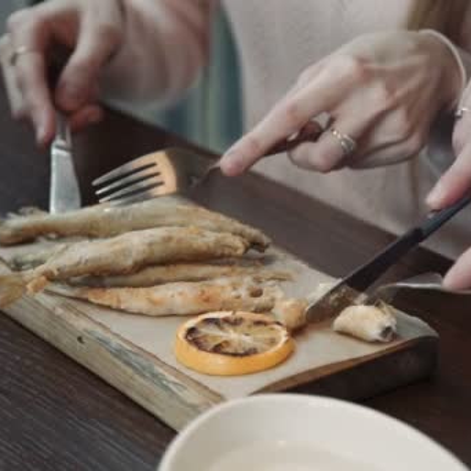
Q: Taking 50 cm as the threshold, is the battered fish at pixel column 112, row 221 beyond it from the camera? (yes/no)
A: Yes.
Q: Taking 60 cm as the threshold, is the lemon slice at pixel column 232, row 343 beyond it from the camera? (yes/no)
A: Yes.
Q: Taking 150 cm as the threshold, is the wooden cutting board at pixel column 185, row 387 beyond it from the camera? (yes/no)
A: No.
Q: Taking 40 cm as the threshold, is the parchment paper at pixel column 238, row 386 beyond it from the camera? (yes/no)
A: Yes.
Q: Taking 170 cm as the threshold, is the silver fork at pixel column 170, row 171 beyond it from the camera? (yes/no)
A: No.
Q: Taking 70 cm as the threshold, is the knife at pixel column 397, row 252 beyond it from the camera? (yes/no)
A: Yes.
